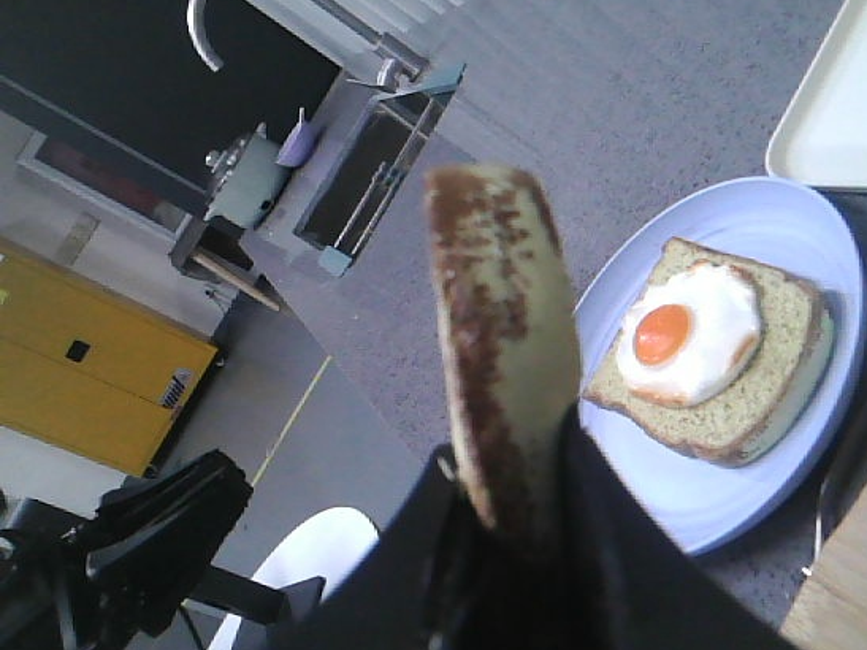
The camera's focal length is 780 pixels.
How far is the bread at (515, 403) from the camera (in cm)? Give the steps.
Actual size ~ 5.3 cm
Edge pixels: (487, 166), (534, 555)
Apparent size = sqrt((534 - 487)**2 + (555 - 166)**2) = 392 px
Distance = focal length * actual size / apparent size = 780 * 5.3 / 392 = 10.5 cm
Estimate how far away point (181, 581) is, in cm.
49.0
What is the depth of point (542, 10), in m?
1.016
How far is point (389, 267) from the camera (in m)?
0.989
